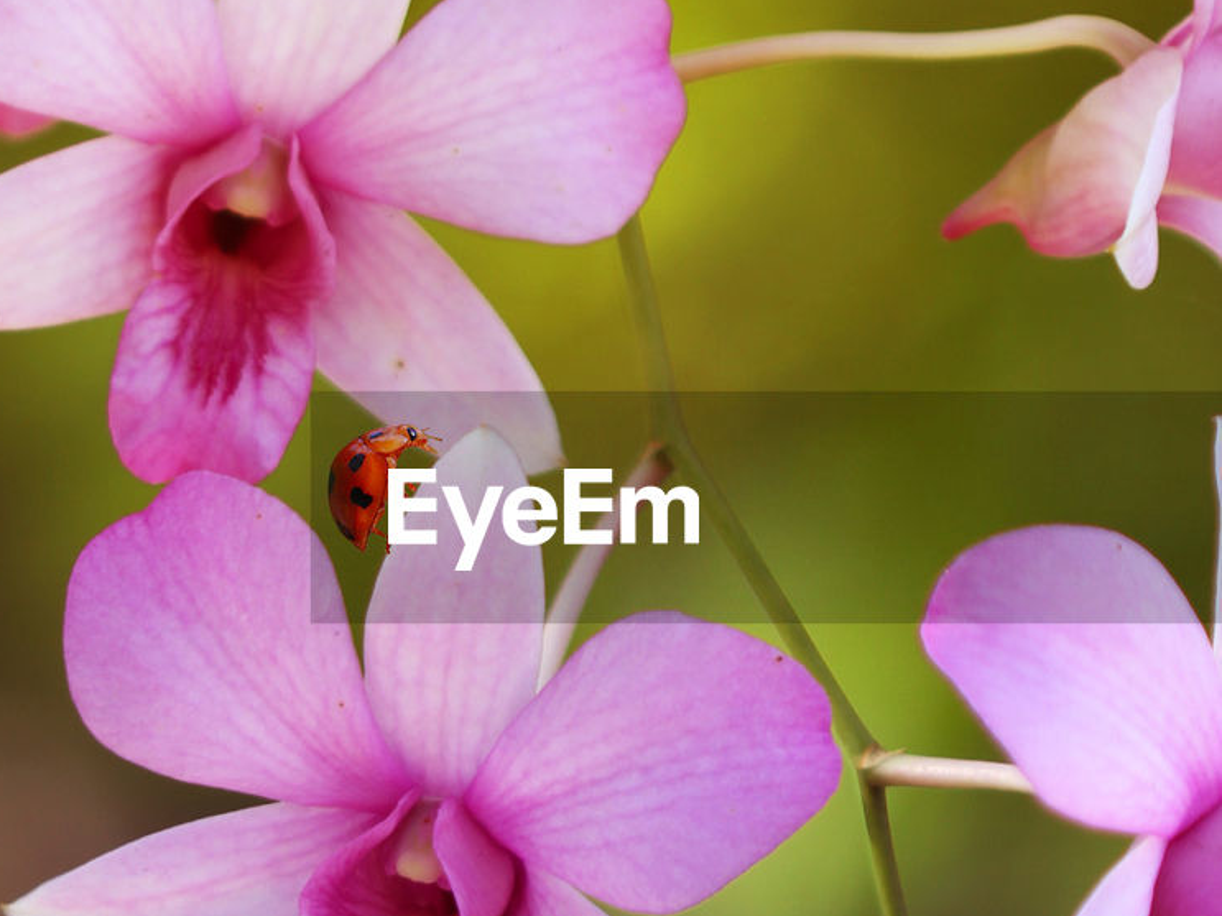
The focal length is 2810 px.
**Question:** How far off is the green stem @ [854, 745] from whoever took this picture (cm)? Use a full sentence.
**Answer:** Seen from the camera, the green stem @ [854, 745] lies at a depth of 17.1 cm.

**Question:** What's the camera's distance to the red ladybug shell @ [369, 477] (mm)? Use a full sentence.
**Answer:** The range from the camera to the red ladybug shell @ [369, 477] is 163 mm.

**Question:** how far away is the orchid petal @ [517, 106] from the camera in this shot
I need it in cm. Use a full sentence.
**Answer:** The estimated depth of the orchid petal @ [517, 106] from the camera is 16.6 cm.

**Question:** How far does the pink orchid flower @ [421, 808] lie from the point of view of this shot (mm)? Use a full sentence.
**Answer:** Seen from the camera, the pink orchid flower @ [421, 808] lies at a depth of 163 mm.

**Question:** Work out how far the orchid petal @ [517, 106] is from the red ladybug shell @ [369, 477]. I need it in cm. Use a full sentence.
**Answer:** A string stretched from the orchid petal @ [517, 106] to the red ladybug shell @ [369, 477] would measure 2.4 cm.

